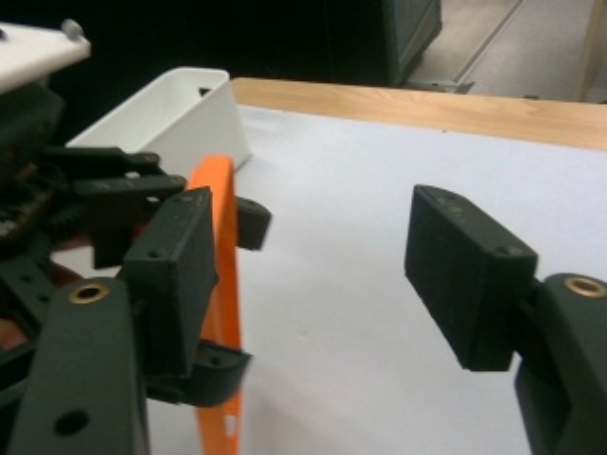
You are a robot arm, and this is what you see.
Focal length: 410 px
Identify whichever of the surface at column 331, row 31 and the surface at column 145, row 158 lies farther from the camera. surface at column 331, row 31
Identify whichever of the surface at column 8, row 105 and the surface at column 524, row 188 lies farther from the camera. surface at column 524, row 188
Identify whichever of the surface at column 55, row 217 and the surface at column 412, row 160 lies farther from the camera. surface at column 412, row 160
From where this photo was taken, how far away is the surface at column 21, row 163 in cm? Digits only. 13.8
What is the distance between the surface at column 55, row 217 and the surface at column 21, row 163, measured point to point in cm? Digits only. 2.5
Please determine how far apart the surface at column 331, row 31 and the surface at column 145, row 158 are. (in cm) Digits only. 146.9
